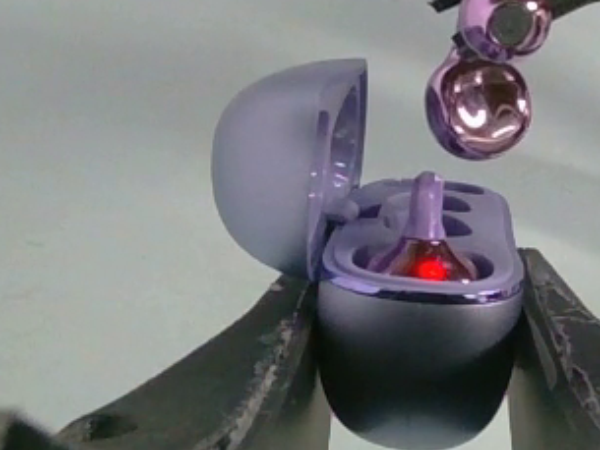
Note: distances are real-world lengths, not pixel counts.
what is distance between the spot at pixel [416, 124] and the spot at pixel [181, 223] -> Approximately 7.4 inches.
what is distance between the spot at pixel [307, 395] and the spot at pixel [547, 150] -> Approximately 21.1 inches.
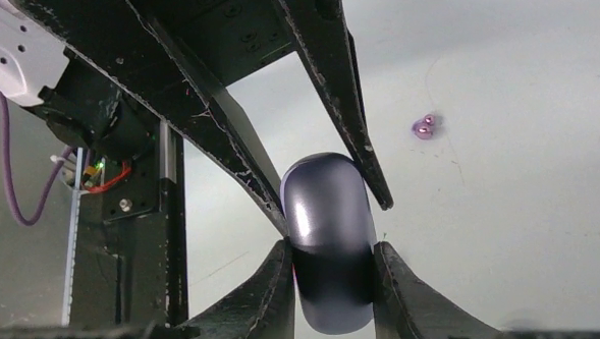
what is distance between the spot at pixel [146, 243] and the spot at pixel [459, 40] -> Approximately 17.1 inches.
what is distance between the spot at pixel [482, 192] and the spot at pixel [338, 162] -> Approximately 13.3 inches.
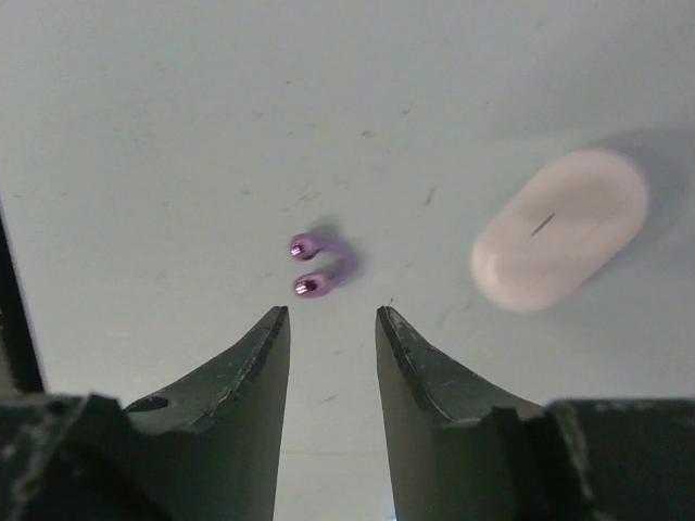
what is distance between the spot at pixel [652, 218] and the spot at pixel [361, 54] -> Approximately 5.1 inches.
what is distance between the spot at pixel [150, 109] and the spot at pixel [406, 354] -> Approximately 7.4 inches.
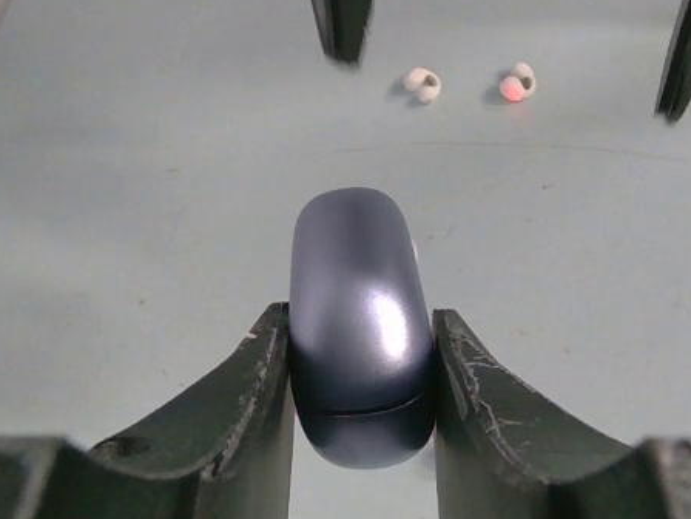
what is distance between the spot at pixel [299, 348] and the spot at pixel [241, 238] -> Approximately 14.4 inches.
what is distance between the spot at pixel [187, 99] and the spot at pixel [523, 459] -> Approximately 20.2 inches.
